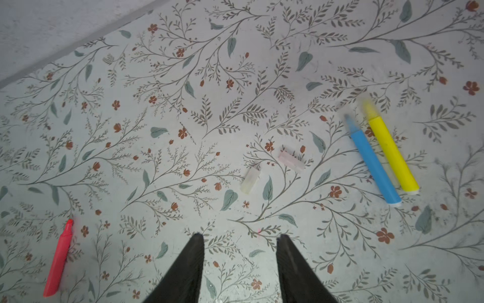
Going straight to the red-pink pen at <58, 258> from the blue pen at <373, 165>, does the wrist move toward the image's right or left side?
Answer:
left
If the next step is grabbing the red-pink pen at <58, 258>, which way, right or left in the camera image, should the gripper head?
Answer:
left
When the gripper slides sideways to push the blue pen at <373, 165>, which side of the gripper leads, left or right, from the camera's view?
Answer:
right
